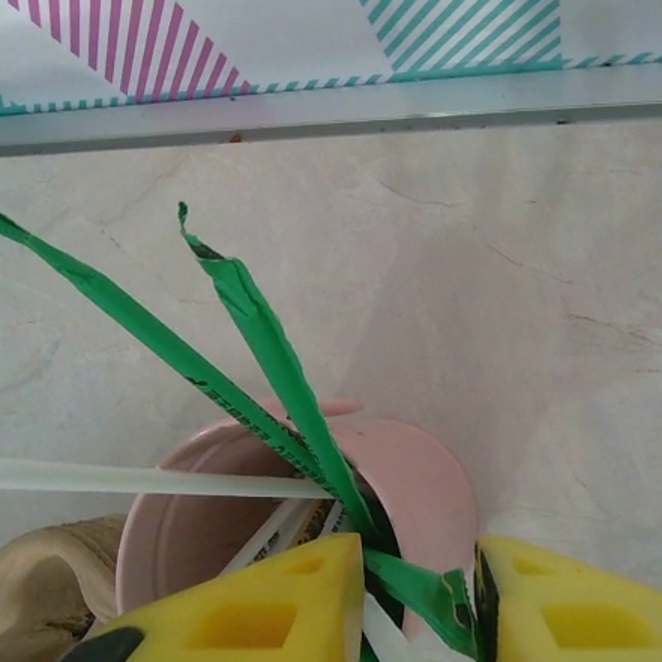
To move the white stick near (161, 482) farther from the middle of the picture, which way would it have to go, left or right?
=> left
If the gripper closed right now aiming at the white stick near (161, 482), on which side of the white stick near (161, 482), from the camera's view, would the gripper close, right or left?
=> right
